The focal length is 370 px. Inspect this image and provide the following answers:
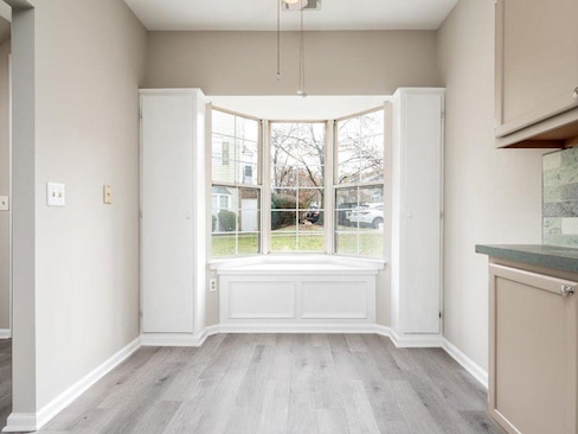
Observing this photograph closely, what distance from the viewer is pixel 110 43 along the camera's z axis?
2.85m

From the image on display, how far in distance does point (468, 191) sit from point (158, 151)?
8.67ft

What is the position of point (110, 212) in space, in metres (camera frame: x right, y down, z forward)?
(-1.37, -0.03, 2.84)

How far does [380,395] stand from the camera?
91.4 inches

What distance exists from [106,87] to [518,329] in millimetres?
3017

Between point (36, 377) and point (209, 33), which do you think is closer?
point (36, 377)

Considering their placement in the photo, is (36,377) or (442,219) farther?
(442,219)

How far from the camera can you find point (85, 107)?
2.50m

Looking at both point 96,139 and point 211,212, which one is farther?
point 211,212

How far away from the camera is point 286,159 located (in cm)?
419

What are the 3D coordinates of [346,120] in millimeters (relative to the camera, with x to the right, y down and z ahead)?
(637, -1067, 4044)

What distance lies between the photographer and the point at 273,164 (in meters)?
4.19

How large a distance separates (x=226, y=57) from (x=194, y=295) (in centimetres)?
226

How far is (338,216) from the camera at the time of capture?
4097 mm

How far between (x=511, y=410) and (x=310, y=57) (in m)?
3.14

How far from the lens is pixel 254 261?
400 centimetres

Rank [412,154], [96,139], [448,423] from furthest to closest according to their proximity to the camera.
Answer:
[412,154] > [96,139] > [448,423]

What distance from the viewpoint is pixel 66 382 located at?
2.28 meters

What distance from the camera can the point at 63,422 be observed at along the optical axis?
205 cm

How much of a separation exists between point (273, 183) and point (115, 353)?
2273 millimetres

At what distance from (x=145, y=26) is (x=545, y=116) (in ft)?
11.2

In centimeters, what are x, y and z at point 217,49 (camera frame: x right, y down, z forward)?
(-68, -160, 353)

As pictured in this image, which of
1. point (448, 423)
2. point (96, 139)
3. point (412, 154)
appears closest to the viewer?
point (448, 423)
